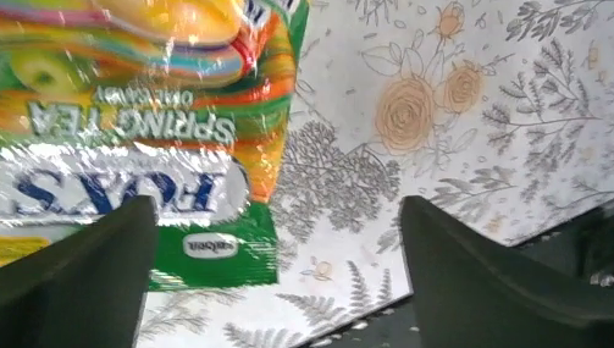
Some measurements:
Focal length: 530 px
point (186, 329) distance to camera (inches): 10
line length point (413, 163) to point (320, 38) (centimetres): 9
